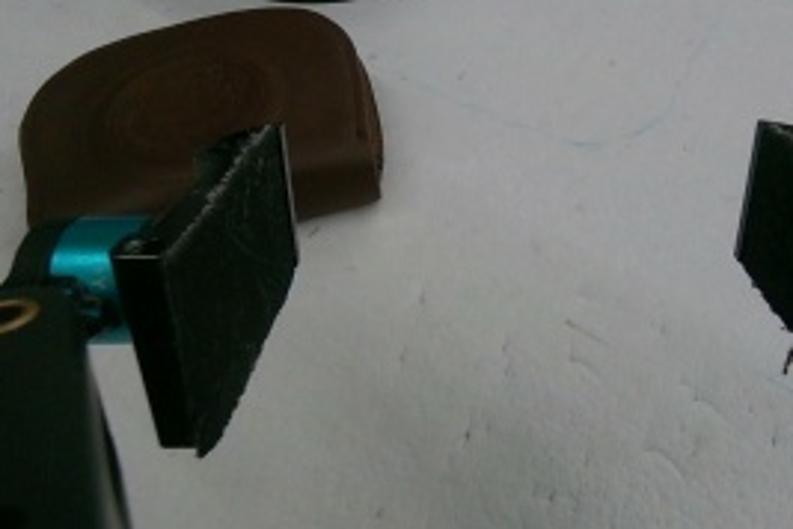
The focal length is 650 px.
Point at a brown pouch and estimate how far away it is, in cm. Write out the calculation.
Position in the image: (227, 72)
Edge pixels: (24, 120), (374, 112)
Span in the image = sqrt((374 - 24)**2 + (120 - 112)**2) = 350 px
Real span ~ 10.7 cm
Depth = focal length * real span / span in the image = 650 * 10.7 / 350 = 19.9 cm
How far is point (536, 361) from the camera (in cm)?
17.5
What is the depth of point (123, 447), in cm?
16.1
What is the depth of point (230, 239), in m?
0.09
